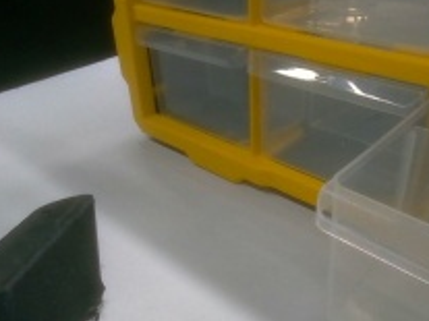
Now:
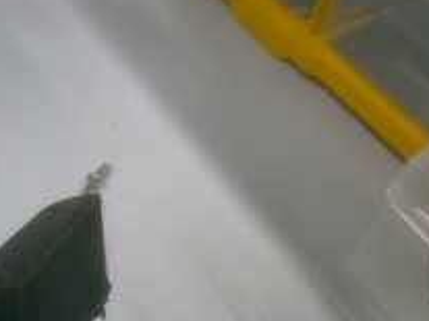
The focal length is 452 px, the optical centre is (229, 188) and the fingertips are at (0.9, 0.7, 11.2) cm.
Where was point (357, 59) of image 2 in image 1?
[299, 163]
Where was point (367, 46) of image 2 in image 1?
[306, 152]
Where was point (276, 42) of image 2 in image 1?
[229, 169]
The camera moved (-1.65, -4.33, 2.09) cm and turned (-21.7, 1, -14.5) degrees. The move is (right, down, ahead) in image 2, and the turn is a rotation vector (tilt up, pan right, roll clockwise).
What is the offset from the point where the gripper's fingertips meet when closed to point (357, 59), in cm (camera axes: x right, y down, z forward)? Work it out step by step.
In image 1: (299, 163)
Lens distortion: small
With the camera's turn undone = (299, 163) rotated by (21.7, -1, 14.5) degrees = (324, 1)
Disparity in y = 1 − 59 = -58 px
Pixels from centre = 1 − 188 = -187 px
Depth = (focal length × move down − pixels from centre × move ahead) ÷ disparity = (452 × (-4.33) − (-187) × 2.09) ÷ (-58) = (-1957.16 − (-390.83)) ÷ (-58) = -1566.33 ÷ (-58) = 27.0 cm
Right of the camera = (x − centre x) × depth ÷ focal length = (357 − 229) × 27.0 ÷ 452 = 7.6 cm
Down from the camera = (y − centre y) × depth ÷ focal length = (59 − 188) × 27.0 ÷ 452 = -7.7 cm
From the fingertips = (right, down, depth) − fingertips = (7.6, -7.7, 27.0) − (0.9, 0.7, 11.2) = (6.7, -8.4, 15.8) cm
Between the fingers? no
